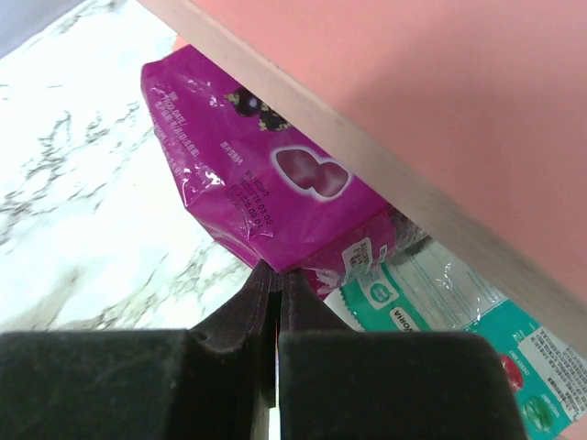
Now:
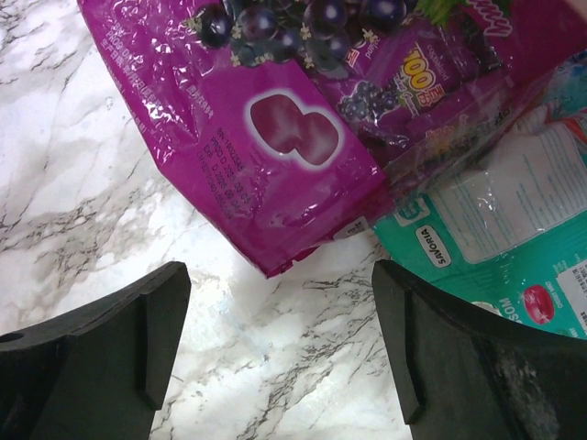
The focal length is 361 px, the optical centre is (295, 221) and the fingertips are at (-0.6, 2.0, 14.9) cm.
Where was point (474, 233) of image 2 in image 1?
[439, 311]
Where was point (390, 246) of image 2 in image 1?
[368, 327]
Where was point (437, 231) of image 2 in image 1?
[408, 311]
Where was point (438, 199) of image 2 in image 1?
[403, 283]
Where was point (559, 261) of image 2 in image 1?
[517, 331]
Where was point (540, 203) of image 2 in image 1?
[488, 280]
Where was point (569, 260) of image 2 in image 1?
[525, 329]
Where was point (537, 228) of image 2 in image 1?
[492, 302]
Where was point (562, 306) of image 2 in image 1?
[529, 373]
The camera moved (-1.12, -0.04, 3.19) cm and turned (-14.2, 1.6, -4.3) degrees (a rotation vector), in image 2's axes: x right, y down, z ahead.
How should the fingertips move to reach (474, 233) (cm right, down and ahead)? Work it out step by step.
Match in image 1: (439, 311)
Lens distortion: small
Without the rotation = (439, 311) rotated by (14.2, -1.6, 4.3) degrees = (419, 229)
Parallax in x = 419 - 474 = -55 px
Pixels from centre = 419 - 295 = 124 px
Depth = (focal length × move right - pixels from centre × move ahead) / parallax = (361 × (-1.12) - 124 × 3.19) / (-55) = (-404.32 - 395.56) / (-55) = -799.88 / (-55) = 14.5 cm
Right of the camera = (x - centre x) × depth / focal length = (474 - 295) × 14.5 / 361 = 7.2 cm
Down from the camera = (y - centre y) × depth / focal length = (233 - 221) × 14.5 / 361 = 0.5 cm
From the fingertips = (right, down, depth) - fingertips = (7.2, 0.5, 14.5) - (-0.6, 2.0, 14.9) = (7.8, -1.5, -0.4) cm
Between the fingers? no
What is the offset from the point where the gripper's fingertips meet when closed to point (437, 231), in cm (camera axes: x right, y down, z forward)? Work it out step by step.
Match in image 1: (408, 311)
Lens distortion: small
Without the rotation = (408, 311) rotated by (14.2, -1.6, 4.3) degrees = (390, 227)
Parallax in x = 390 - 437 = -47 px
Pixels from centre = 390 - 295 = 95 px
Depth = (focal length × move right - pixels from centre × move ahead) / parallax = (361 × (-1.12) - 95 × 3.19) / (-47) = (-404.32 - 303.05) / (-47) = -707.37 / (-47) = 15.1 cm
Right of the camera = (x - centre x) × depth / focal length = (437 - 295) × 15.1 / 361 = 5.9 cm
Down from the camera = (y - centre y) × depth / focal length = (231 - 221) × 15.1 / 361 = 0.4 cm
From the fingertips = (right, down, depth) - fingertips = (5.9, 0.4, 15.1) - (-0.6, 2.0, 14.9) = (6.5, -1.6, 0.2) cm
Between the fingers? no
